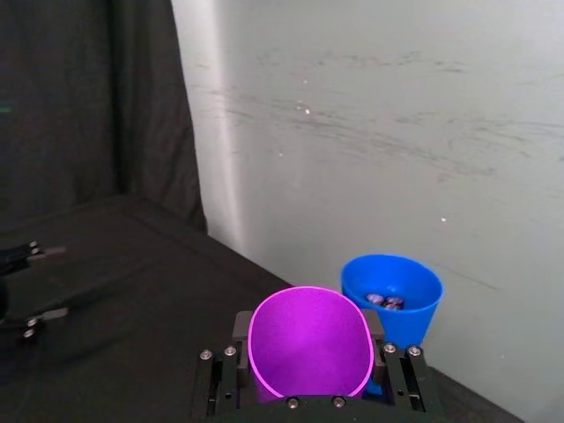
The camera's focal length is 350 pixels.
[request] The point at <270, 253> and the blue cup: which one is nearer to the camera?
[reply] The blue cup is closer.
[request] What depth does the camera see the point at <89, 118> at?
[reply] 0.721 m from the camera.
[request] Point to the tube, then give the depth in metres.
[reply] I can't answer that: there isn't a tube in the photo.
